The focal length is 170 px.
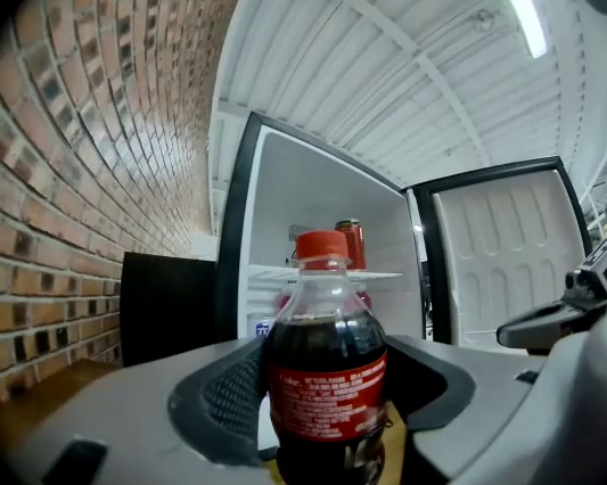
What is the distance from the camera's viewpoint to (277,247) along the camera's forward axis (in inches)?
16.11

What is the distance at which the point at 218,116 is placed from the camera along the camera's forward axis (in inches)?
59.62

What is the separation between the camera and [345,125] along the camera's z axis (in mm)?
1772

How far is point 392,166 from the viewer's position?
7.980ft

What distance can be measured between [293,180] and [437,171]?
127.70 inches

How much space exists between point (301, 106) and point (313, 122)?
0.816ft

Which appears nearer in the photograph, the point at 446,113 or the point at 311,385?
the point at 311,385

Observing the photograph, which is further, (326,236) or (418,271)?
(418,271)

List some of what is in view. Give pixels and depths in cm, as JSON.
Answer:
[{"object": "small cola bottle", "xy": [327, 384], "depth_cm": 6.9}]

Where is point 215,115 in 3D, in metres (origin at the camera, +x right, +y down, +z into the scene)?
(-0.858, -1.221, 1.373)

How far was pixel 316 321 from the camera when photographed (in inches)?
3.20

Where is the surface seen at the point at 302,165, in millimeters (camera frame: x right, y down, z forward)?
(-3, -138, 296)

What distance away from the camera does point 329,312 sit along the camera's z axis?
0.278ft

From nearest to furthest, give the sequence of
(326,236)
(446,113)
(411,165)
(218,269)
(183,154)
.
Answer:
(326,236) < (218,269) < (183,154) < (446,113) < (411,165)

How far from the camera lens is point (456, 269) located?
28.0 cm

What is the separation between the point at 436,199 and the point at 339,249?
0.370m

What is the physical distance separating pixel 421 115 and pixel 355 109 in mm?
792

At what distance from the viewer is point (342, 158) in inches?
11.57
